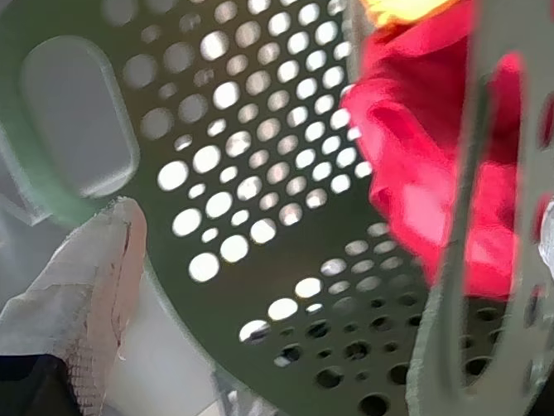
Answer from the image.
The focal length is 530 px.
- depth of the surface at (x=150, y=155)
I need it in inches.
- About 15.5 inches.
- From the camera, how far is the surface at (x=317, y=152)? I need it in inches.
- About 18.7 inches.
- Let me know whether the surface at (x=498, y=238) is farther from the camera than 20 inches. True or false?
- False.
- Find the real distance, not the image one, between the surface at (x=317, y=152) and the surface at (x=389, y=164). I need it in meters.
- About 0.188 meters.
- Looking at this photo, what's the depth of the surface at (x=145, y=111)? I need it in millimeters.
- About 382 millimeters.
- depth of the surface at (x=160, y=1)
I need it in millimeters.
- About 364 millimeters.
